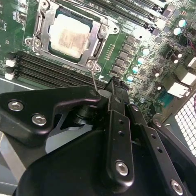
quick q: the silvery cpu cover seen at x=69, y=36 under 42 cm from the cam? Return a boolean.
True
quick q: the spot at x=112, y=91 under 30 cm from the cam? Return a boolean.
True
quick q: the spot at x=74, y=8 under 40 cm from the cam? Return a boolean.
True
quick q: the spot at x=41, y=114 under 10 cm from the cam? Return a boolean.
True
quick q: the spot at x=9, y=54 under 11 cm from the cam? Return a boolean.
False
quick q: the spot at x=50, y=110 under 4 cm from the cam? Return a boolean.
False
